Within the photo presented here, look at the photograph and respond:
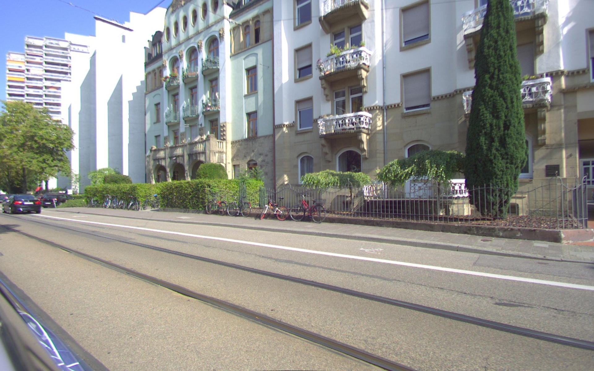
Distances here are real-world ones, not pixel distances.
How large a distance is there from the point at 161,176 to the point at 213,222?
21.6 metres

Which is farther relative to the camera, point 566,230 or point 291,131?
point 291,131

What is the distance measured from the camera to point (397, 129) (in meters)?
16.7

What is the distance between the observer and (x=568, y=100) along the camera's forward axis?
1216 centimetres

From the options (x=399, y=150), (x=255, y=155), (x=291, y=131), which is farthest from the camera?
(x=255, y=155)

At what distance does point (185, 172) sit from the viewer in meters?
26.1

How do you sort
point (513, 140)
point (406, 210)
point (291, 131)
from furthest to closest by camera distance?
point (291, 131) > point (406, 210) > point (513, 140)

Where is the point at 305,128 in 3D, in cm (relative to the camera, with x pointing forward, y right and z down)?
(2492, 107, -443)

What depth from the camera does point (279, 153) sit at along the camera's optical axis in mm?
21842

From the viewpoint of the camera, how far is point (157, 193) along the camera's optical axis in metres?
24.1

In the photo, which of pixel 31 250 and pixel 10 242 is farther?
pixel 10 242

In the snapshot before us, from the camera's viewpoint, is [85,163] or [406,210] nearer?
[406,210]

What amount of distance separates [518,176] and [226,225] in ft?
33.6

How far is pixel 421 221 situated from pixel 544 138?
21.6ft

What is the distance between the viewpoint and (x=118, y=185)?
29607mm

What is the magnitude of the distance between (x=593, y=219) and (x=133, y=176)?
140 ft

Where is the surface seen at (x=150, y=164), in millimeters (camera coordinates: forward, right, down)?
(34330, -15788, -2193)

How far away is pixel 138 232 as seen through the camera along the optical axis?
11.2 metres

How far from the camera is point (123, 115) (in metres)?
39.5

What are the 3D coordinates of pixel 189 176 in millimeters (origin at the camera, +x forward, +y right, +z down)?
(26057, -8673, -694)

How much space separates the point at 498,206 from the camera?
9431mm

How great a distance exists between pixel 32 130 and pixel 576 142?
5007 cm

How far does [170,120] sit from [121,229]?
20.7 m
